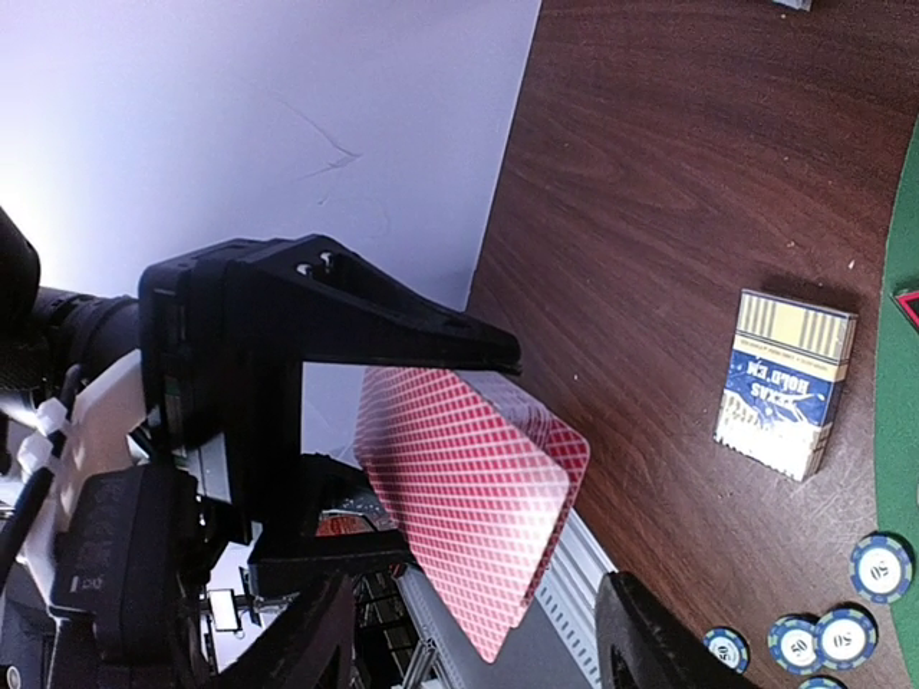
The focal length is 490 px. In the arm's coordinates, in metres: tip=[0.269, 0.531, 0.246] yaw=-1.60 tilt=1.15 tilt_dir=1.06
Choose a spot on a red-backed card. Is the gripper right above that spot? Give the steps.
Red-backed card: at (474, 467)
Where the gripper would land: (474, 601)
Error right in the picture ≈ -0.023 m
Error up in the picture ≈ 0.024 m
Picture right, in the arm's axes = (cos(yaw), sin(yaw)) = (cos(-1.60), sin(-1.60)) = (-0.029, -1.000)
Picture up, in the arm's axes = (-sin(yaw), cos(yaw)) = (1.000, -0.029)
Move = error right × picture right + error up × picture up = -0.023 × (-0.029, -1.000) + 0.024 × (1.000, -0.029) = (0.025, 0.022) m
New position = tip + move = (0.269, 0.531) + (0.025, 0.022) = (0.294, 0.553) m
Length of the move = √(0.025² + 0.022²) = 0.033 m
Lined up (within 0.02 m)? 0.033 ≥ 0.02, so no
